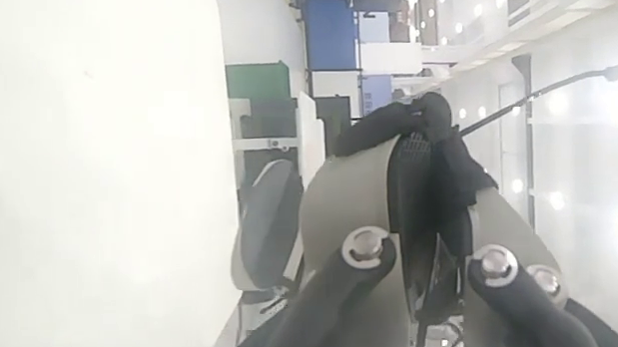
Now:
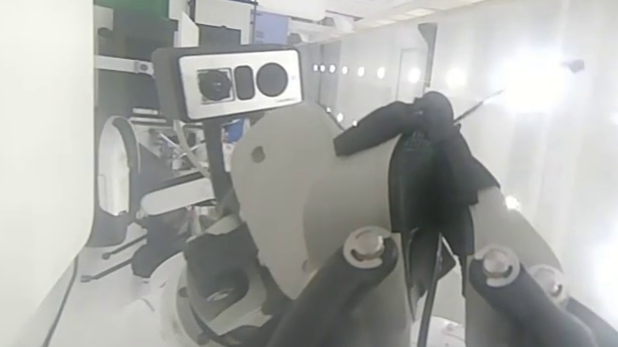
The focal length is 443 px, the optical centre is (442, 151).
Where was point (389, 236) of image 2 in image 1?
moved
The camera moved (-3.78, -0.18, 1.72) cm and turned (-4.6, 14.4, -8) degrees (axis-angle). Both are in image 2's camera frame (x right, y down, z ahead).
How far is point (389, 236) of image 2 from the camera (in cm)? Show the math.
In image 1: it moved, so can't triangulate
Depth ≈ 10.2 cm
